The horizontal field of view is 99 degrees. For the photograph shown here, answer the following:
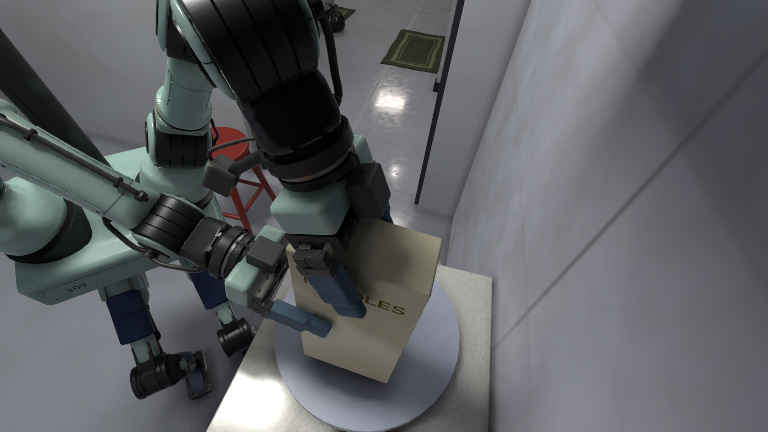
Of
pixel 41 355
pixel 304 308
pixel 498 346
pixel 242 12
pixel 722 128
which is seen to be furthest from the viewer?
pixel 41 355

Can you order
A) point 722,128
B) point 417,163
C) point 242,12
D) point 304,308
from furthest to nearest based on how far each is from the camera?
1. point 417,163
2. point 304,308
3. point 722,128
4. point 242,12

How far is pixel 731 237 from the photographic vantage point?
20.1 cm

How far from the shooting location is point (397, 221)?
1.767m

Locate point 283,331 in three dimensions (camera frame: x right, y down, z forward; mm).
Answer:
(-176, 202, 578)

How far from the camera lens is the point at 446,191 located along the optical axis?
1670 mm

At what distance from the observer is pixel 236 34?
0.166 meters

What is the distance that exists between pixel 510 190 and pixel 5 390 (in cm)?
175.5

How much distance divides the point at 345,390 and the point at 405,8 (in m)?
4.470

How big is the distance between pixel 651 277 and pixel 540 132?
0.428 meters

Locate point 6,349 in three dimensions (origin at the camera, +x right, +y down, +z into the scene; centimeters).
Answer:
(-138.8, 49.1, 121.5)

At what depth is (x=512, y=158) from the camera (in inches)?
31.18

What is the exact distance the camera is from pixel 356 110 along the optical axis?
2444mm

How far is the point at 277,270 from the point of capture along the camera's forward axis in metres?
0.402

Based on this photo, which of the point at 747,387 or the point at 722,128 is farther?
the point at 722,128

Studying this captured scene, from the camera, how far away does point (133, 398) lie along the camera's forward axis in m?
1.145

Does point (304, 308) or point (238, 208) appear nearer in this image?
point (304, 308)

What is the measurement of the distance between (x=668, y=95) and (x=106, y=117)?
2.461 metres

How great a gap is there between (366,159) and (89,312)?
5.330 ft

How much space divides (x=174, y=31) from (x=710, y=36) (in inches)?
20.04

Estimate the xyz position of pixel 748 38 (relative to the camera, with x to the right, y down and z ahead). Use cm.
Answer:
(24.5, -11.9, 22.2)

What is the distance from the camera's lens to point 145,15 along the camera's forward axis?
136.5 centimetres

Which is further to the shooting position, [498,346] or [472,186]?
[472,186]
